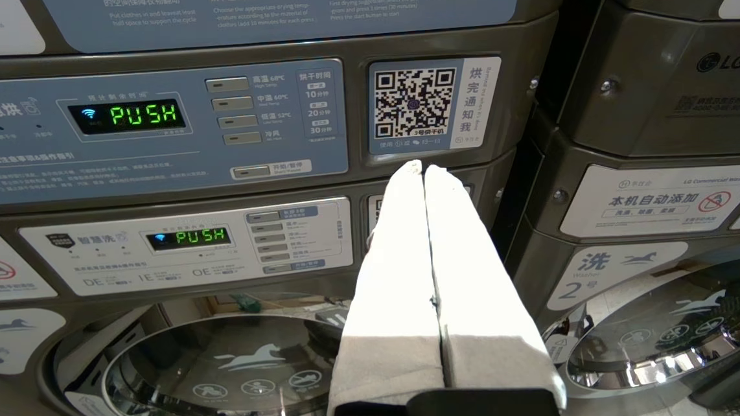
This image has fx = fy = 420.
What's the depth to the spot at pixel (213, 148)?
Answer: 33 cm
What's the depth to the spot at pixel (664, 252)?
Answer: 53 cm
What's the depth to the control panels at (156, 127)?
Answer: 31 cm
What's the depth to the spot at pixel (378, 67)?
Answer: 30 cm
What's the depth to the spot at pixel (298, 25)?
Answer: 27 cm
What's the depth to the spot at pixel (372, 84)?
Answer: 31 cm
